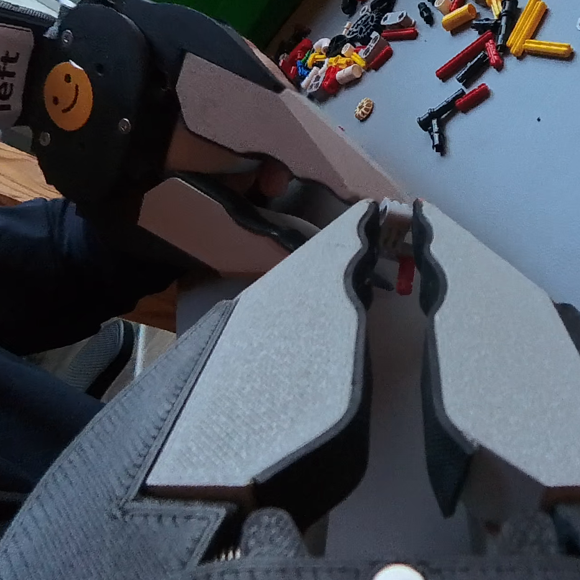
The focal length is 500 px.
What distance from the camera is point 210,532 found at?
65 mm

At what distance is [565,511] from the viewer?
0.06 meters

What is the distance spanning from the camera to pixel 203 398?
0.268 feet

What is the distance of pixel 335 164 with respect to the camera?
160 millimetres

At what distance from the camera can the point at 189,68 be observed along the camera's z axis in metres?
0.18

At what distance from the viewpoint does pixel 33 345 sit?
0.46m

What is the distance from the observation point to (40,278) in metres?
0.44

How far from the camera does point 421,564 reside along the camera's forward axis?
53 mm

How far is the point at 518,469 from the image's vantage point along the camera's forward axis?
62mm
